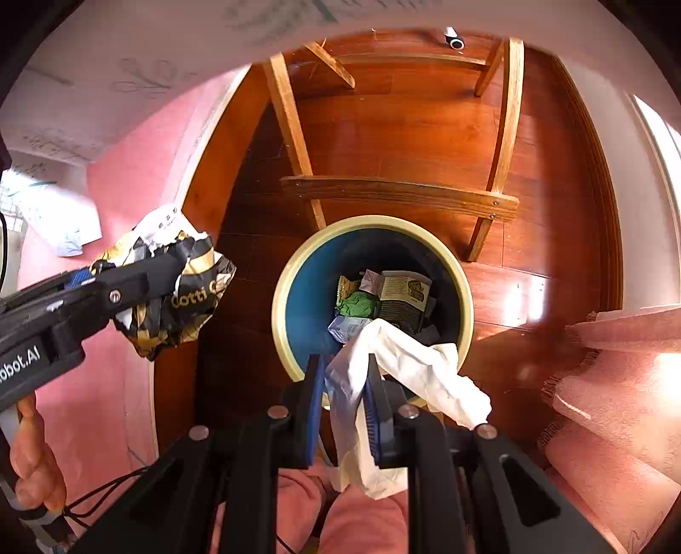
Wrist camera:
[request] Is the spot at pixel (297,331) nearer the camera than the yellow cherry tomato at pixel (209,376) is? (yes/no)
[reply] I don't see a yellow cherry tomato.
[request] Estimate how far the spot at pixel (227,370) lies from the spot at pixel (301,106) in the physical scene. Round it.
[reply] 81 centimeters
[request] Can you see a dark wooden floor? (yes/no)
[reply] Yes
